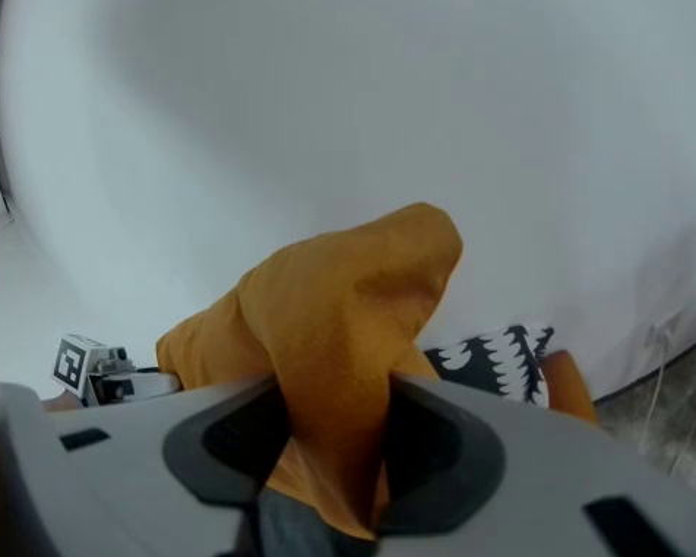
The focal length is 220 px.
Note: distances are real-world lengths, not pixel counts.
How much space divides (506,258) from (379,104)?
200mm

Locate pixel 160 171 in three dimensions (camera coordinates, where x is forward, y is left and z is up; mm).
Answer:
(229, 264, 148)

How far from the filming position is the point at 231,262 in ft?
0.996

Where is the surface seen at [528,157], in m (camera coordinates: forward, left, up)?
(0.148, -0.160, 0.103)

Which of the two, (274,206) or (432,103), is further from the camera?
(274,206)

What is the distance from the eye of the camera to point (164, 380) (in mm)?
191

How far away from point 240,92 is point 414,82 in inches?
6.35

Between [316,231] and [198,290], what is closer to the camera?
[316,231]

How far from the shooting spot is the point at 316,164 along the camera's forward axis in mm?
195

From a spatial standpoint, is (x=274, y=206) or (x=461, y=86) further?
(x=274, y=206)

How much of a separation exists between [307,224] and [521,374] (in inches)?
13.34

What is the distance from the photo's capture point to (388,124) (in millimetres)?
161

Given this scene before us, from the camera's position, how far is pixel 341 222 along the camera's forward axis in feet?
0.753

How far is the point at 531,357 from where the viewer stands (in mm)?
249

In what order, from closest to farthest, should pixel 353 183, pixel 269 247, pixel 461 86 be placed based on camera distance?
1. pixel 461 86
2. pixel 353 183
3. pixel 269 247

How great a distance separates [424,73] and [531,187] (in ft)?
0.452

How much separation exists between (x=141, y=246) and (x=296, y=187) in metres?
0.396

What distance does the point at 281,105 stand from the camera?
6.44 inches

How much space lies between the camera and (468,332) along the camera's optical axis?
296 mm

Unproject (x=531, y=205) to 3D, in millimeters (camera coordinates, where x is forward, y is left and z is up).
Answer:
(173, -178, 67)

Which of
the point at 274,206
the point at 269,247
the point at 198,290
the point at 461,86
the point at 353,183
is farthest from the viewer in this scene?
the point at 198,290

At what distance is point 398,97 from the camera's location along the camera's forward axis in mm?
145

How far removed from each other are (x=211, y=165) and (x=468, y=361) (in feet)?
1.394
